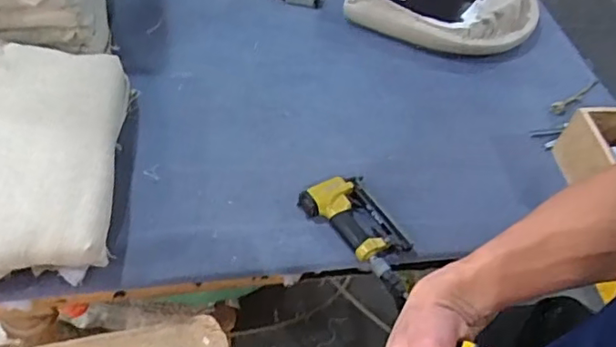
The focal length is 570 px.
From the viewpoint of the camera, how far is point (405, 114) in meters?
1.309

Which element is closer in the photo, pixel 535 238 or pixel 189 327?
pixel 535 238

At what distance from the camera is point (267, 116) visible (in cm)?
128.6

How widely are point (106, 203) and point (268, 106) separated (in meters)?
0.459

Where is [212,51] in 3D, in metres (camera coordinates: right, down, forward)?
(-0.234, -0.300, 1.386)

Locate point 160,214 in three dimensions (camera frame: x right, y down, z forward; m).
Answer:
(-0.280, 0.077, 1.090)

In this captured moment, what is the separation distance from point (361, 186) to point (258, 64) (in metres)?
0.417

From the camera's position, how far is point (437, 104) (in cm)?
133.9

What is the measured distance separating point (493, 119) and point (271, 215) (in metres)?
0.575

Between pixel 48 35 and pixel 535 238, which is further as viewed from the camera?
pixel 48 35

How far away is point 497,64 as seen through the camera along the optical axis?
4.711 ft

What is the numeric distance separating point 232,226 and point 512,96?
75.2 centimetres

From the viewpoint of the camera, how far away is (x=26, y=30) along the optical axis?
1.196 m

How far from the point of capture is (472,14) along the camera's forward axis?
56.27 inches

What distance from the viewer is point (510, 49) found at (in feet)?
4.788

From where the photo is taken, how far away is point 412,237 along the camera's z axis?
43.81 inches

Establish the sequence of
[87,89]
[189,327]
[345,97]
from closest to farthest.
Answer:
[189,327], [87,89], [345,97]

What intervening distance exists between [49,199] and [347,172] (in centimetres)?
56.5

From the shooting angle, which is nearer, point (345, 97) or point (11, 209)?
point (11, 209)

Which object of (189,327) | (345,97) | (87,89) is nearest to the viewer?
(189,327)

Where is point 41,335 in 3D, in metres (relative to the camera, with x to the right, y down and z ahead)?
(-0.580, 0.352, 1.263)

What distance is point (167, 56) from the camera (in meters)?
1.326

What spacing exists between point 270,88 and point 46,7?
49.7 cm
